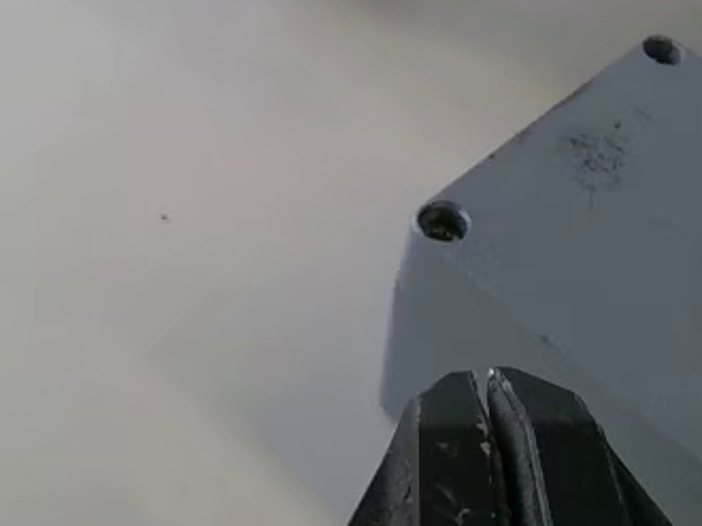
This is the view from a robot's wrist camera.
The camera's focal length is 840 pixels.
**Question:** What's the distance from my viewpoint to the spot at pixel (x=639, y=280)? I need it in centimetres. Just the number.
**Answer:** 12.3

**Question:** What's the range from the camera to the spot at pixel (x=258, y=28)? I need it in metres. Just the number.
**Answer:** 0.235

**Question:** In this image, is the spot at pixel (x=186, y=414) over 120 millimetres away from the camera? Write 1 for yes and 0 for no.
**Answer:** 1

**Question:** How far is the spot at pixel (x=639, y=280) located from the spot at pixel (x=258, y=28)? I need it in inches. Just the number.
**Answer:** 5.8

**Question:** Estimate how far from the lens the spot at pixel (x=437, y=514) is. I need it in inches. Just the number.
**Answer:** 2.5

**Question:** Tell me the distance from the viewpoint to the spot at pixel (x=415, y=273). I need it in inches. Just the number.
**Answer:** 5.1

